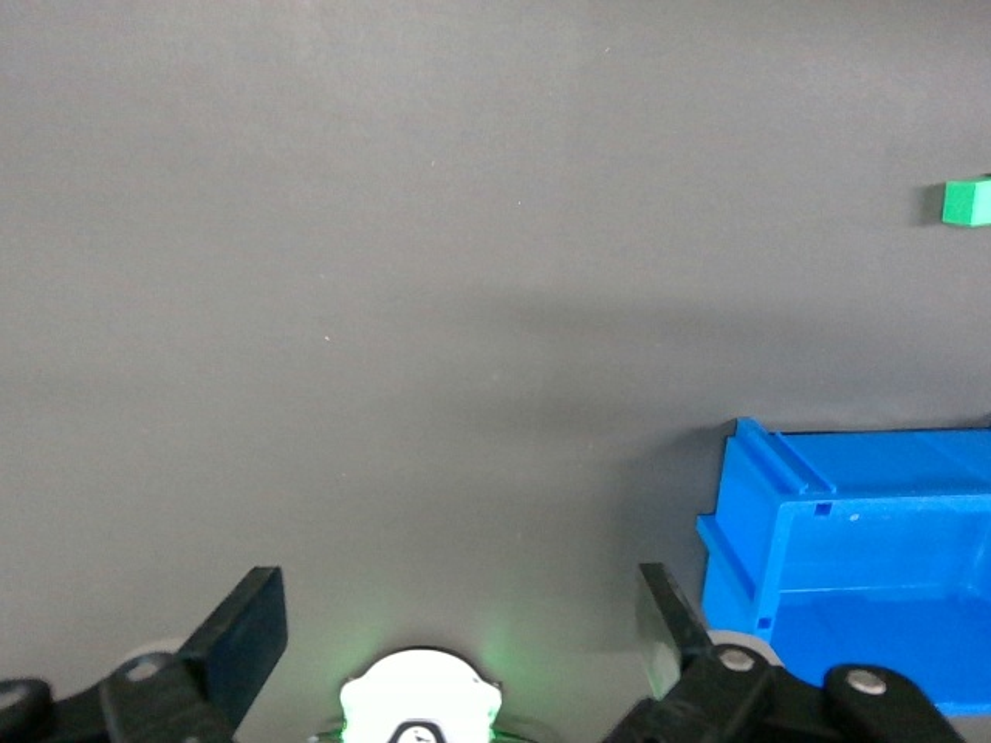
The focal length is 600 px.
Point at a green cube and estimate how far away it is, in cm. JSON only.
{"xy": [968, 197], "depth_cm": 50.2}
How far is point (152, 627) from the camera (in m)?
0.67
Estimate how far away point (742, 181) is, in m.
0.51
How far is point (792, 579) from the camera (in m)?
0.67
